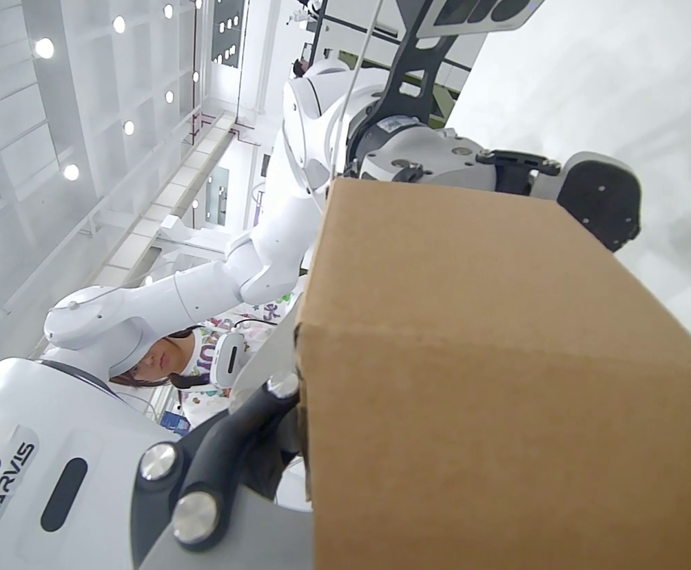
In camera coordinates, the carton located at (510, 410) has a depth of 52 mm.
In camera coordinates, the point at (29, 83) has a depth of 3735 mm.
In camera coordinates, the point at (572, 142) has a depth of 274 mm.
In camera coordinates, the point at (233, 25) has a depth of 5599 mm.
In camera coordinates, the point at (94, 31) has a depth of 3982 mm.
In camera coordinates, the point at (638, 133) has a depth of 217 mm.
